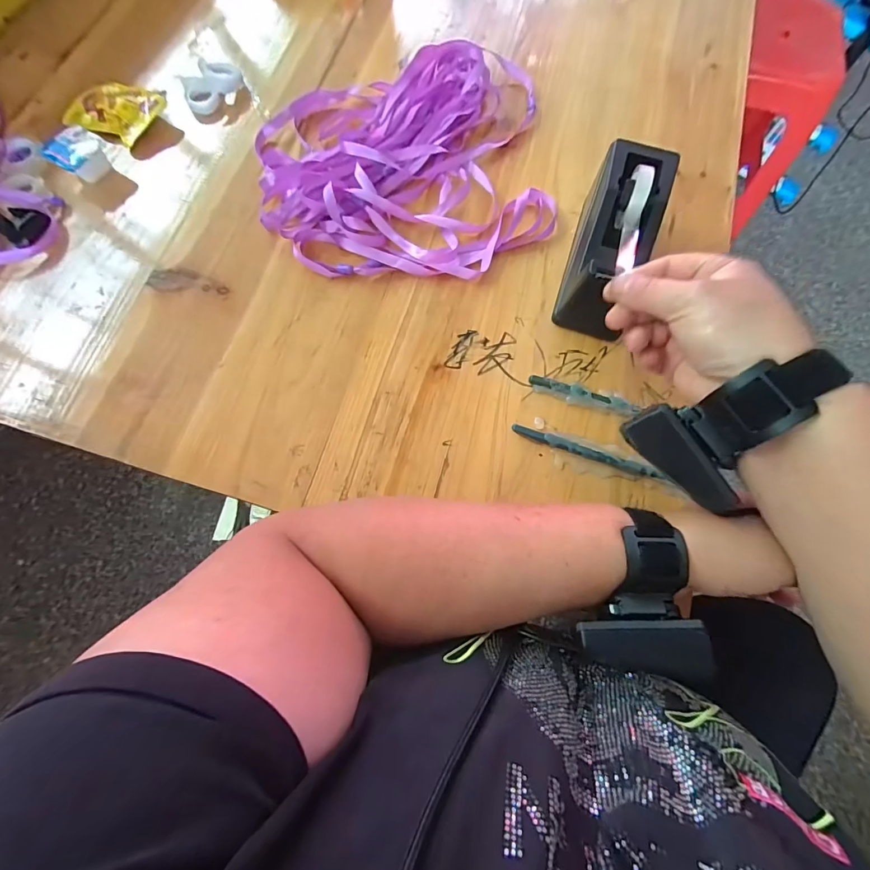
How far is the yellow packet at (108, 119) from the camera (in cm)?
43.0
